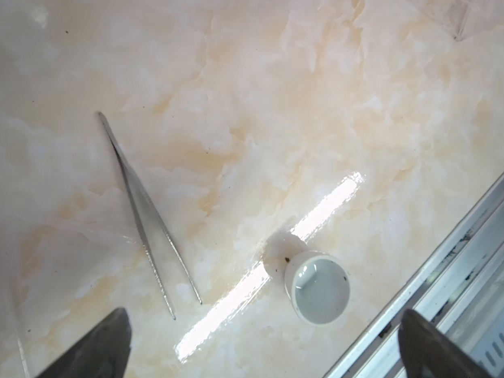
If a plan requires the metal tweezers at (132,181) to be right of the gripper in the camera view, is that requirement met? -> no
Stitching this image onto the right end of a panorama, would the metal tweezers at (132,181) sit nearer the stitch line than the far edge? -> yes
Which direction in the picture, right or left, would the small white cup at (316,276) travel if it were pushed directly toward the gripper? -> left
